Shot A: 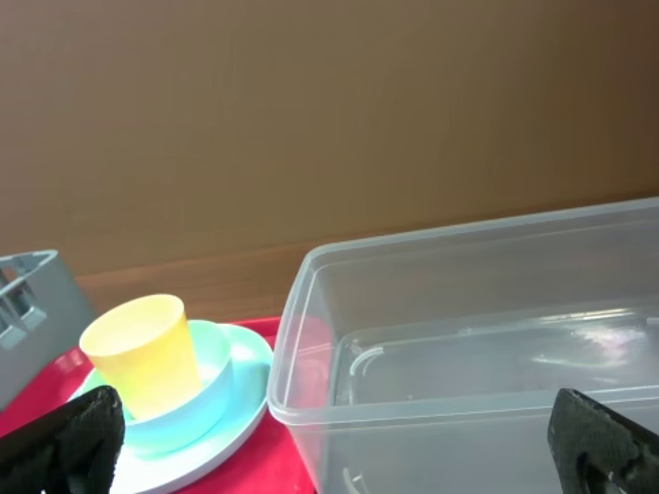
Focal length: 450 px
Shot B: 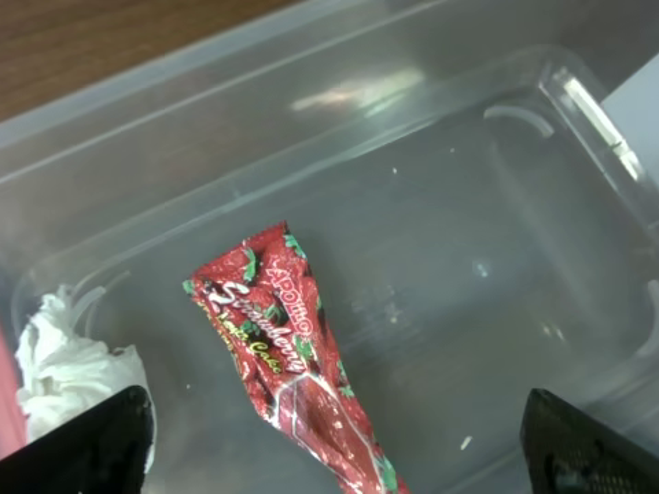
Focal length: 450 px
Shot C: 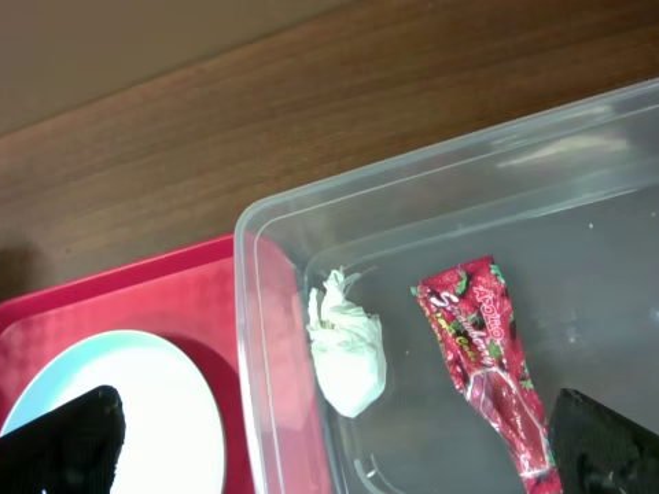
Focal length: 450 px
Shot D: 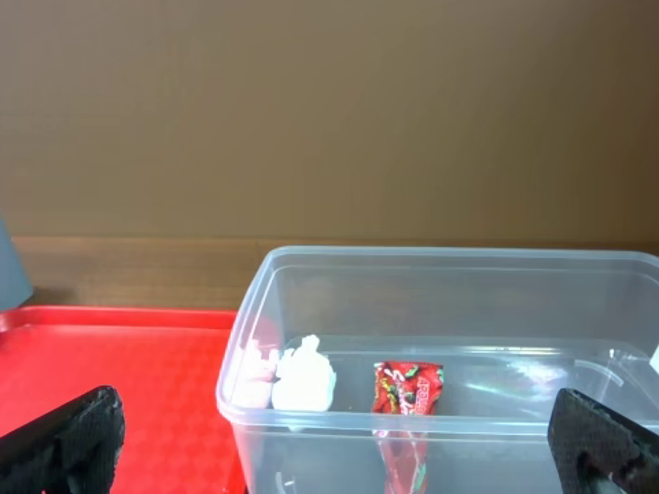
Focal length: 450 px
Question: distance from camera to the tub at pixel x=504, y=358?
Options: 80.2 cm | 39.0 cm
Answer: 39.0 cm

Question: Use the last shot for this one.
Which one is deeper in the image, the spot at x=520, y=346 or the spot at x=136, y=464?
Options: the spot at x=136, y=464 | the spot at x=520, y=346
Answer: the spot at x=520, y=346

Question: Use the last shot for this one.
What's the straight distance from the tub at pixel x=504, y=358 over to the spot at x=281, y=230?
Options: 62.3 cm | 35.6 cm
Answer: 35.6 cm

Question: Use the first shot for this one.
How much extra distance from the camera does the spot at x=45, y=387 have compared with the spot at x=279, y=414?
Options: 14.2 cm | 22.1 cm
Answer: 22.1 cm

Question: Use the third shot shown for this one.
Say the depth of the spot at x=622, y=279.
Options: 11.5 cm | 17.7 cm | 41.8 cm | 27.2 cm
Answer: 27.2 cm

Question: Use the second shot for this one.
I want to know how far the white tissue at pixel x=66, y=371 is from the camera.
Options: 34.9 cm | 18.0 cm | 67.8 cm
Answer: 18.0 cm

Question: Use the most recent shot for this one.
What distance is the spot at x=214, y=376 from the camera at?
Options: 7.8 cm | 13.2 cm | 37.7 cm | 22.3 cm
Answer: 37.7 cm

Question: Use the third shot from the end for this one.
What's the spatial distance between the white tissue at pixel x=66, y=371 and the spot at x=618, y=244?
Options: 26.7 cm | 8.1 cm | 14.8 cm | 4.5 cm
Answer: 26.7 cm

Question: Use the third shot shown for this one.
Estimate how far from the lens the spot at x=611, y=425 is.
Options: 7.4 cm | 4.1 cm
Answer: 7.4 cm

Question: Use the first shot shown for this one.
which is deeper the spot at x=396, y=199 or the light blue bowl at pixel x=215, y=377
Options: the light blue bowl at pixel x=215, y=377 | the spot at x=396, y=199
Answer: the spot at x=396, y=199

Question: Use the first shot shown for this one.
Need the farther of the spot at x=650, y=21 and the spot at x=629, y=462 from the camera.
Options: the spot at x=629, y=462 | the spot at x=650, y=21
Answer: the spot at x=650, y=21

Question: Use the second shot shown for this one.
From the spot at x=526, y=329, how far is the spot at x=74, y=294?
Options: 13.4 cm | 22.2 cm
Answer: 22.2 cm

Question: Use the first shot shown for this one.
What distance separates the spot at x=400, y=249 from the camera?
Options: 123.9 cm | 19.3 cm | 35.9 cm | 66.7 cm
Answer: 35.9 cm

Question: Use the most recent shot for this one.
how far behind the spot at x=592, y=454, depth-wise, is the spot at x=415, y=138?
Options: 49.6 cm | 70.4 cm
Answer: 49.6 cm

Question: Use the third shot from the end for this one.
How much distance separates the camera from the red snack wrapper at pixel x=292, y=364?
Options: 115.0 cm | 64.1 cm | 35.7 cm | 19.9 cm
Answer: 19.9 cm

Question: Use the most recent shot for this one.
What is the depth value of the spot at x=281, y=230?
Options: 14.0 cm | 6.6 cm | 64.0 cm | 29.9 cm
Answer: 64.0 cm

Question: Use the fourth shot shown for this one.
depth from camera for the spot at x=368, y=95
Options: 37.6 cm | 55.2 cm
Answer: 55.2 cm

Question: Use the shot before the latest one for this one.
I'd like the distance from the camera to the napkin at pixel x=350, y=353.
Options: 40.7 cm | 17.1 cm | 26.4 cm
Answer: 26.4 cm

